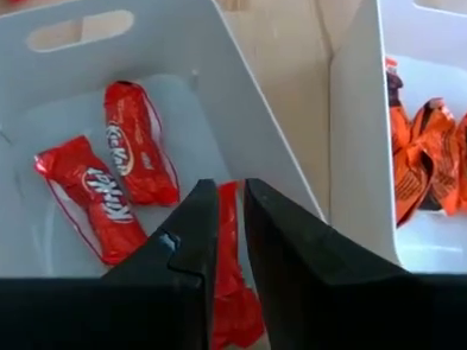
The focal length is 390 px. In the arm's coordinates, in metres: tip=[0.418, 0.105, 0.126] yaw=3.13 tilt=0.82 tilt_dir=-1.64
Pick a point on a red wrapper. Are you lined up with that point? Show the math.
Red wrapper: at (228, 221)
Going straight down, the gripper lands at: (208, 264)
Error right in the picture ≈ 0.010 m
Error up in the picture ≈ 0.020 m
Picture right, in the arm's axes = (cos(yaw), sin(yaw)) = (cos(3.13), sin(3.13)) = (-1.000, 0.012)
Picture up, in the arm's axes = (-sin(yaw), cos(yaw)) = (-0.012, -1.000)
Move = error right × picture right + error up × picture up = 0.010 × (-1.000, 0.012) + 0.020 × (-0.012, -1.000) = (-0.010, -0.020) m
New position = tip + move = (0.418, 0.105) + (-0.010, -0.020) = (0.408, 0.085) m
Distance to move = √((-0.010)² + (-0.020)²) = 0.022 m
Lined up (within 0.02 m)? 0.022 ≥ 0.02, so no
